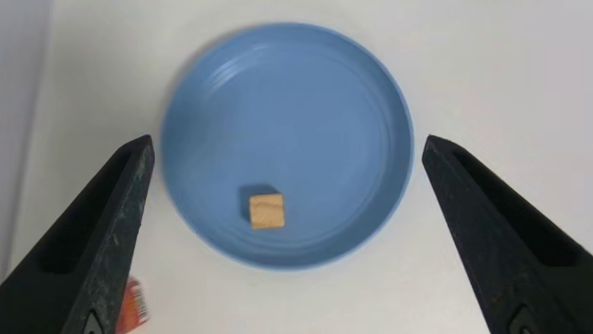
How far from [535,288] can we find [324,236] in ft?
0.834

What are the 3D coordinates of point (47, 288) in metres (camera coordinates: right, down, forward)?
(-0.043, 0.021, 0.067)

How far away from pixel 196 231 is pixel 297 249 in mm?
80

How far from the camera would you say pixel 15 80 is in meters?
0.336

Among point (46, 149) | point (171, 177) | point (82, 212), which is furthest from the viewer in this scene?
point (46, 149)

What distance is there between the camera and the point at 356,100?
355 mm

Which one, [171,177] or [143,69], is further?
[143,69]

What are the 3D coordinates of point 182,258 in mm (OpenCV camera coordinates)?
(-96, 77, 339)

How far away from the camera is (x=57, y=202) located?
1.137ft

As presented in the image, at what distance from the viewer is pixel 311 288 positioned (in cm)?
33.5

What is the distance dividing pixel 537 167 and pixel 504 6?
0.478 ft

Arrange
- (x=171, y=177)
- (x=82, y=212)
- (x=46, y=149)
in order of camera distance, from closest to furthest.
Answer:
(x=82, y=212)
(x=171, y=177)
(x=46, y=149)

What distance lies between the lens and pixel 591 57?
371 mm

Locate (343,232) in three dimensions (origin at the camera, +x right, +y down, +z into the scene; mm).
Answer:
(36, 51, 331)

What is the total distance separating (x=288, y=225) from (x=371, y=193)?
72 mm

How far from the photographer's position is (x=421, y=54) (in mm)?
371

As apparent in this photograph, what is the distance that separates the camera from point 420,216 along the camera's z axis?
346 mm

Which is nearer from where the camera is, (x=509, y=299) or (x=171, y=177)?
(x=509, y=299)

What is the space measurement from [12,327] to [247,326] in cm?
28.8

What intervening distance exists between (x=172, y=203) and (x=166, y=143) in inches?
2.05

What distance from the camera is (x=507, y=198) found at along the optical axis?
0.327 ft

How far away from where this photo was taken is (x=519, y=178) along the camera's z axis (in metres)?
0.352

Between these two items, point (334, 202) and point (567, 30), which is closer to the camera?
point (334, 202)
